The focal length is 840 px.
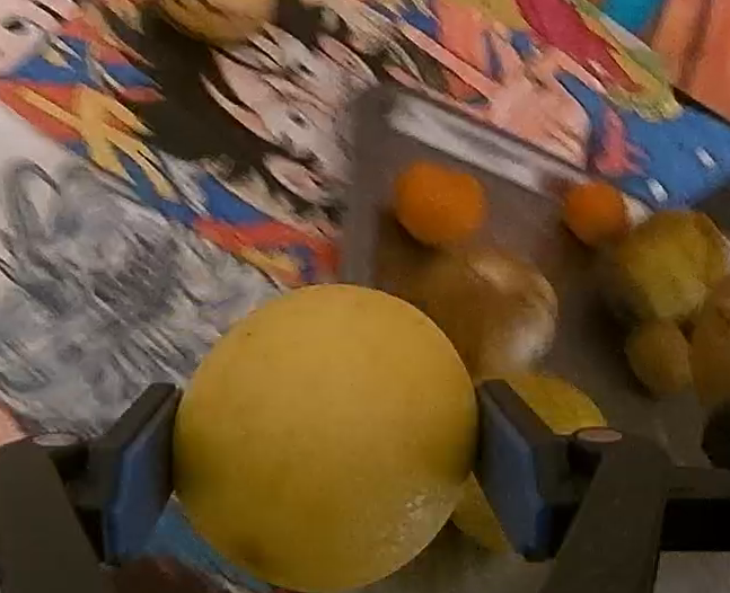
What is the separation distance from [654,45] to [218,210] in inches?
32.16

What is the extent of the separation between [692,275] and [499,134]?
12.2cm

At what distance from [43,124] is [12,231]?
0.165 feet

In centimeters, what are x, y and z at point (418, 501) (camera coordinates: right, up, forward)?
(0.8, -3.1, 12.3)

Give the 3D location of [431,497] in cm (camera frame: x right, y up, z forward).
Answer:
(1.0, -3.1, 12.4)

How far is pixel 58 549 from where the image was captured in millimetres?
76

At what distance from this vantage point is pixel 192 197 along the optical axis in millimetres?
286

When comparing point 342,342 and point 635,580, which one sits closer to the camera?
point 635,580

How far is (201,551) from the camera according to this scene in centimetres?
19.6

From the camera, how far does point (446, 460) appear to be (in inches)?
4.92

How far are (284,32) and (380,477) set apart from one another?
0.33 meters

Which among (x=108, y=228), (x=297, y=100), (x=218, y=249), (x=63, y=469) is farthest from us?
(x=297, y=100)

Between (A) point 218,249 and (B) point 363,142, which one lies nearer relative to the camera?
(A) point 218,249

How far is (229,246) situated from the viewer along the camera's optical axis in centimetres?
28.2

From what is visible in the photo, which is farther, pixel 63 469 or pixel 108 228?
pixel 108 228

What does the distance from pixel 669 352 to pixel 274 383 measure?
10.40 inches

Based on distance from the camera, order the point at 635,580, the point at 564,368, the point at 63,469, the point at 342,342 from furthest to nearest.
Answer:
the point at 564,368
the point at 342,342
the point at 63,469
the point at 635,580

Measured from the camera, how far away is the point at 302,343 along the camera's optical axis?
0.404ft

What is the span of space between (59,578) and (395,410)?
0.06 metres

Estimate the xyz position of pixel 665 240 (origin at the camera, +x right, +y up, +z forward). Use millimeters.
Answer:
(132, 22, 352)

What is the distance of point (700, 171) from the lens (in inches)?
18.78

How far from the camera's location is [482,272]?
0.28 meters

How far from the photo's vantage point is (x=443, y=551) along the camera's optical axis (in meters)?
0.24
